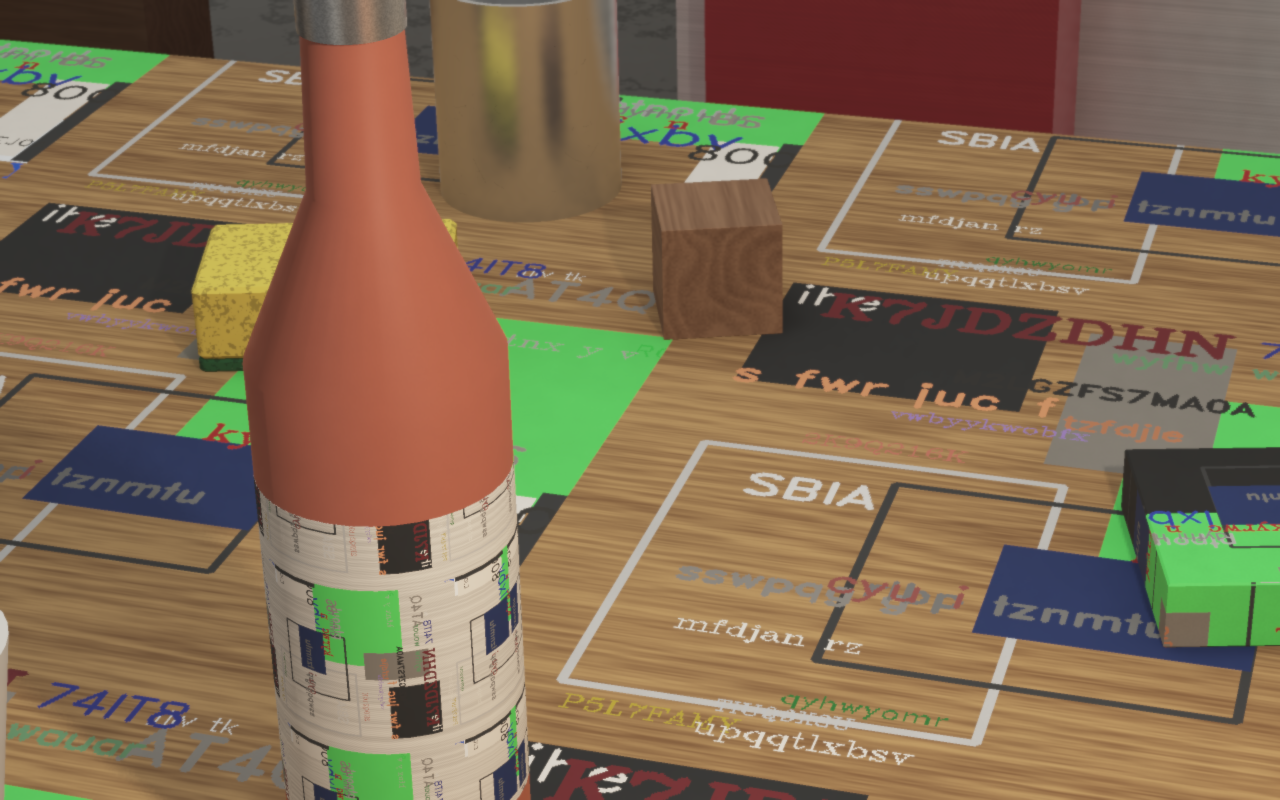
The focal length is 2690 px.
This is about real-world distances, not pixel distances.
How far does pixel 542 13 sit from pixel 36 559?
38.6 cm

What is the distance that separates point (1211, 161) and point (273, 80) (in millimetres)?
518

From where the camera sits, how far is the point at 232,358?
1179 mm

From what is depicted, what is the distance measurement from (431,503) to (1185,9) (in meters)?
1.763

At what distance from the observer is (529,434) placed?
1122 mm

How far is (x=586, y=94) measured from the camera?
4.271 feet

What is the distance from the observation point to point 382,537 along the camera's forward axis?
756 millimetres

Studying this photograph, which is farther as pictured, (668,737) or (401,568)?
(668,737)

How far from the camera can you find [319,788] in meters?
0.804

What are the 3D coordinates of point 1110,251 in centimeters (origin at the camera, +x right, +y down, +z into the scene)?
(22.3, -7.0, 127.4)

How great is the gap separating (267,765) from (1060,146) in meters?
0.644

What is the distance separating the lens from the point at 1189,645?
3.164 feet

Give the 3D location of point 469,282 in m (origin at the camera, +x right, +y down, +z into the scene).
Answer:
(-0.048, -0.033, 0.759)

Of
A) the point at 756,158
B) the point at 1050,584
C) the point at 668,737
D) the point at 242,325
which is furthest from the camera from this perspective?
the point at 756,158

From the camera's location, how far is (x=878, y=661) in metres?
0.962

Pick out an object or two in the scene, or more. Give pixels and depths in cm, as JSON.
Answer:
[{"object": "block", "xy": [716, 258], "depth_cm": 118.3}]

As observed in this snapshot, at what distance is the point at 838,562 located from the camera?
102.4 centimetres

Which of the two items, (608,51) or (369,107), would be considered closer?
(369,107)
